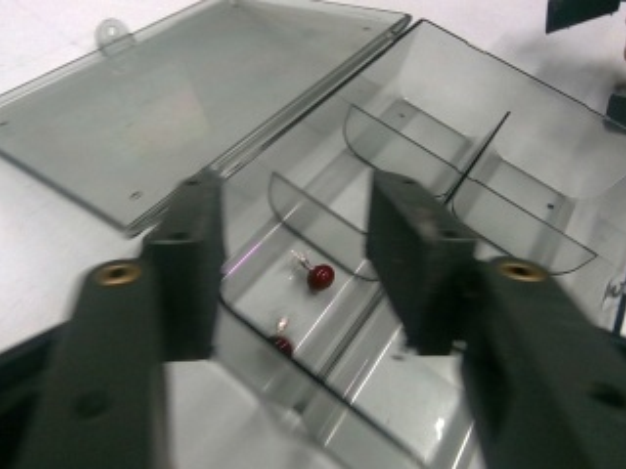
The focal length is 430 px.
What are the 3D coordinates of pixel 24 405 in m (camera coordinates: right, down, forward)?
(-0.041, 0.024, 0.056)

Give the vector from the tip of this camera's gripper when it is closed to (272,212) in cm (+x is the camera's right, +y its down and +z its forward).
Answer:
(-1.2, -0.5, 7.6)

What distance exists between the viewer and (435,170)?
0.219 meters

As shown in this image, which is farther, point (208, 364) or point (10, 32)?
point (10, 32)

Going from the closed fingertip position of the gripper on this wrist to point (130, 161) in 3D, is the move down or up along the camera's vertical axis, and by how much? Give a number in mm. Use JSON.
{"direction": "up", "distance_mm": 28}

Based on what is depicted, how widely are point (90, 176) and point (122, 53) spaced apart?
8.8cm

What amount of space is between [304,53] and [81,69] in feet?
0.412

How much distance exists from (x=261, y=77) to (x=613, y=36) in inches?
11.81

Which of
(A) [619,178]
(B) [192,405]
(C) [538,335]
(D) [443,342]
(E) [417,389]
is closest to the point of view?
(C) [538,335]

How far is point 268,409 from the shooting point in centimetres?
14.0

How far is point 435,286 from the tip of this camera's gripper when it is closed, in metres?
0.042

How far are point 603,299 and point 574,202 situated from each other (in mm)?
96

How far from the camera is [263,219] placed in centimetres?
18.2

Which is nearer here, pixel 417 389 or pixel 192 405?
pixel 192 405

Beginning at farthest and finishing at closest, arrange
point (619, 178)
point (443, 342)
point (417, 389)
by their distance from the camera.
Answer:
1. point (619, 178)
2. point (417, 389)
3. point (443, 342)

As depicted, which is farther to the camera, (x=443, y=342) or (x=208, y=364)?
(x=208, y=364)

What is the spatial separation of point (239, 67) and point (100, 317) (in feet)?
0.678

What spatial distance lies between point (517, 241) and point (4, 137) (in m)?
0.231

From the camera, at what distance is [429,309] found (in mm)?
81

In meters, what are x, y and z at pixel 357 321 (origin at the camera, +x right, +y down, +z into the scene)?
(0.016, 0.033, 0.165)

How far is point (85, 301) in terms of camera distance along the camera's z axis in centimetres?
6.2

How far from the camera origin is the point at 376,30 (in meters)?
0.290

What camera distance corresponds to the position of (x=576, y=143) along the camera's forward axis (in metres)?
0.211

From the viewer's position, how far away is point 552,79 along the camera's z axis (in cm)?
30.1

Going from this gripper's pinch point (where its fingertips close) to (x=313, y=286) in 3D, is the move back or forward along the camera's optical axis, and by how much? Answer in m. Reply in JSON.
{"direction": "forward", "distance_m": 0.059}

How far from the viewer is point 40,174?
6.53 inches

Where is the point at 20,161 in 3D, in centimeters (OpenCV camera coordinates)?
(-12.3, -3.1, 16.8)
